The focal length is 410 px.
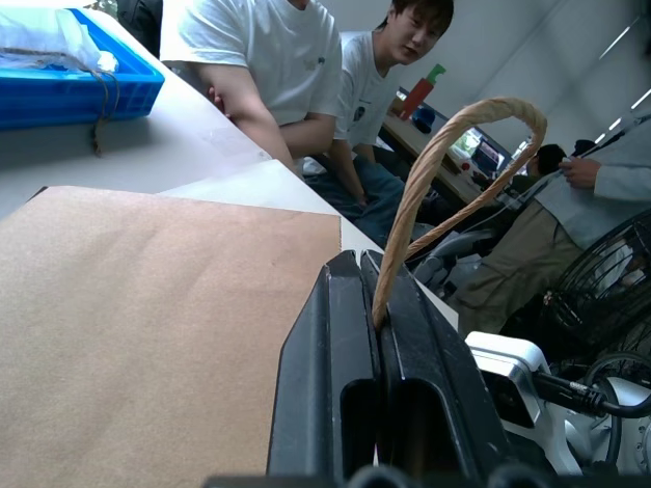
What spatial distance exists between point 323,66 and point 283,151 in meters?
0.347

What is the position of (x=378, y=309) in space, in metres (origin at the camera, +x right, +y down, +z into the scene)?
(0.009, 0.011, 0.068)

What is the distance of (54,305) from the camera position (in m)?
0.152

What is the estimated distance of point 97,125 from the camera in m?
0.427

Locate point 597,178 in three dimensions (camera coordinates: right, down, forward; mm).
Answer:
(748, -182, 1116)

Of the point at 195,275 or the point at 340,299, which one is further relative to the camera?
the point at 195,275

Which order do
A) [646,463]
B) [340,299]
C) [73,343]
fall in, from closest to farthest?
[340,299] < [73,343] < [646,463]

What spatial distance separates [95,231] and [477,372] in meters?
0.177

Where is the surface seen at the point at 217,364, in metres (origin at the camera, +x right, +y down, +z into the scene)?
(-0.039, 0.043, 0.146)

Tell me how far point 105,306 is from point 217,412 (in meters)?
0.061

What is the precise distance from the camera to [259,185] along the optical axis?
56.9 cm

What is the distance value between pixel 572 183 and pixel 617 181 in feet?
0.363

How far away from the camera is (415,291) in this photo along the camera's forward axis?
0.073 m

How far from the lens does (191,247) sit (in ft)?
0.582

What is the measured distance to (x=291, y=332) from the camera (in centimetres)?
6.7

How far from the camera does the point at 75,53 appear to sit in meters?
0.382

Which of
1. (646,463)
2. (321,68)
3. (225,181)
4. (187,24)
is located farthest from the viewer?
(321,68)

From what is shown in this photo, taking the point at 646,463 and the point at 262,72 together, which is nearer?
the point at 646,463

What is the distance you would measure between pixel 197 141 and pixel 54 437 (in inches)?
18.92

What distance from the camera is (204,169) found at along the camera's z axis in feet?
1.664

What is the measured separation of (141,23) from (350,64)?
0.581m

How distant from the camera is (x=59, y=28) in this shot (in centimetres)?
37.0

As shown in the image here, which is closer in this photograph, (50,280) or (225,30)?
(50,280)
